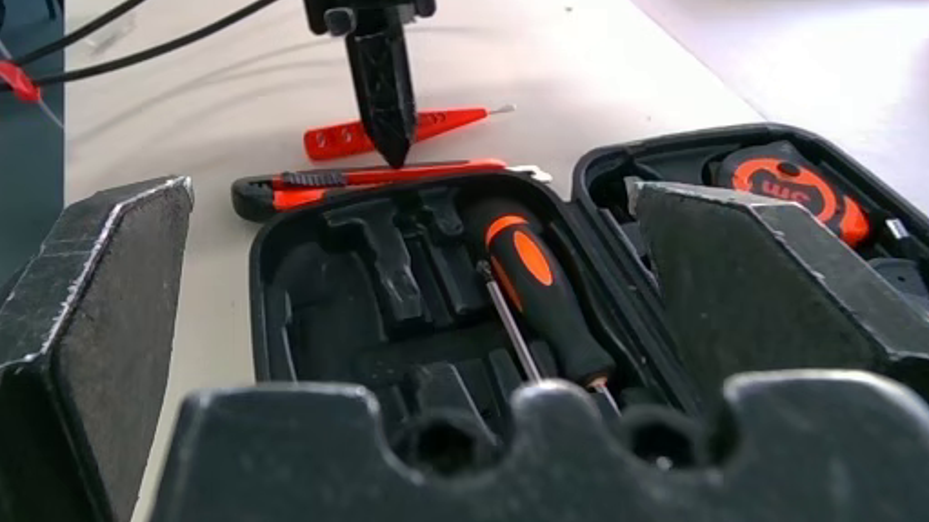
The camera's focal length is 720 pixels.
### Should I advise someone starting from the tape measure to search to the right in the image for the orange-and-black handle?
No

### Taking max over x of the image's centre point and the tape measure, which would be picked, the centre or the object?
The object

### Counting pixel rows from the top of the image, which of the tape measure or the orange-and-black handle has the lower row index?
The tape measure

